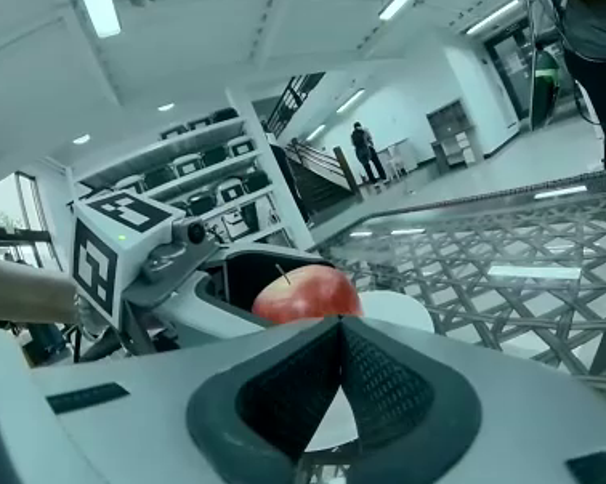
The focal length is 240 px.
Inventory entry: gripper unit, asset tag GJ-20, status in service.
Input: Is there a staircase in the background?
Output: Yes, there is.
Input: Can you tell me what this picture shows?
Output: A gripper is close to a red and yellow apple near a table with a woven-look lattice, in a bright indoor space with shelves, stairs and people in the background.
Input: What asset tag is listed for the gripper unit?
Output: The gripper unit's asset tag is GJ-20.
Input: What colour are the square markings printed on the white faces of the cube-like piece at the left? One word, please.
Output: Black
Input: Which is closer to the camera if you compare the surface at (383, 84) and the apple at pixel (303, 295)?
Output: apple at pixel (303, 295)
